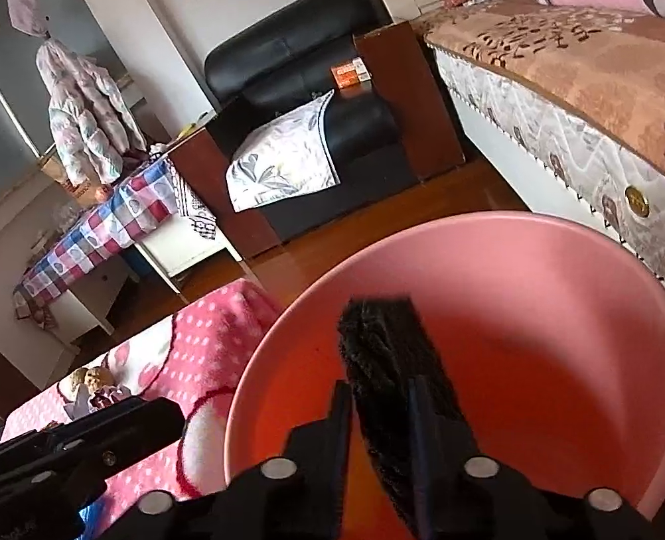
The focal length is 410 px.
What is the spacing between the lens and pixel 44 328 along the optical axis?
181.9 centimetres

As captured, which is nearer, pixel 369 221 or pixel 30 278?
pixel 369 221

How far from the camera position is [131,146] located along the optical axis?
5.539ft

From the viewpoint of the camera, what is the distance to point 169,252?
1.641 meters

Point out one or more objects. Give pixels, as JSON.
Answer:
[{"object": "black foam net", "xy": [389, 379]}]

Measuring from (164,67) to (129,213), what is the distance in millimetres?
793

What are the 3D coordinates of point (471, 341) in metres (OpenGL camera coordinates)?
(0.087, -0.045, -0.244)

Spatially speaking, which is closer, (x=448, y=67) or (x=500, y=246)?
(x=500, y=246)

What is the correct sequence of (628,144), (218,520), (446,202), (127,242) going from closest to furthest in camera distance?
(218,520)
(628,144)
(446,202)
(127,242)

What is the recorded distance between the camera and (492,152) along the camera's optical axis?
1.008 meters

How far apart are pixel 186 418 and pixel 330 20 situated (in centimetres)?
168.3

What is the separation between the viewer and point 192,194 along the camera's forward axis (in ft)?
4.553

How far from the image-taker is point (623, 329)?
6.15 inches

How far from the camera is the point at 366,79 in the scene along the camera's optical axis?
56.82 inches

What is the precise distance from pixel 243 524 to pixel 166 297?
6.289 ft

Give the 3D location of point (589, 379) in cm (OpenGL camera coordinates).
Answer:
(13.6, -5.8, -18.2)

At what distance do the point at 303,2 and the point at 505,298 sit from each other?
5.812 ft

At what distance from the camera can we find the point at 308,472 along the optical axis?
0.079m
